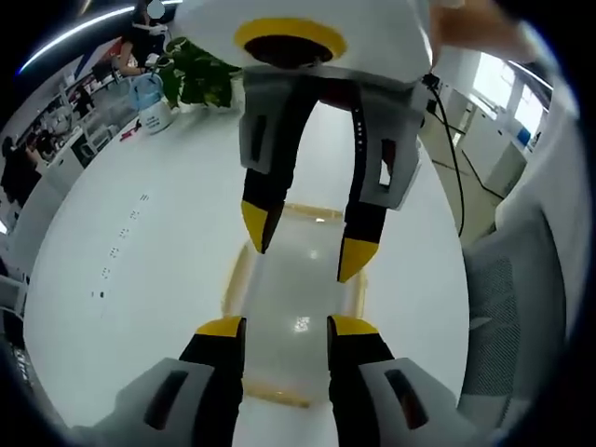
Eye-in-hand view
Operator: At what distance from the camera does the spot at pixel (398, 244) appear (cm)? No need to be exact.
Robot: 25
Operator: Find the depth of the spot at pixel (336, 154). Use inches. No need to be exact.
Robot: 14
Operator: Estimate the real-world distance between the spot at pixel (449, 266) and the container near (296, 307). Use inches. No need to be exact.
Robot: 9
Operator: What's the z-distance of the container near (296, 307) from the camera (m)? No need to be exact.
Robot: 0.21
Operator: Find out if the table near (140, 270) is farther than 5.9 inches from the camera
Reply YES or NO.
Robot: YES
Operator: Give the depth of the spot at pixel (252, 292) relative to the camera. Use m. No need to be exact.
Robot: 0.22
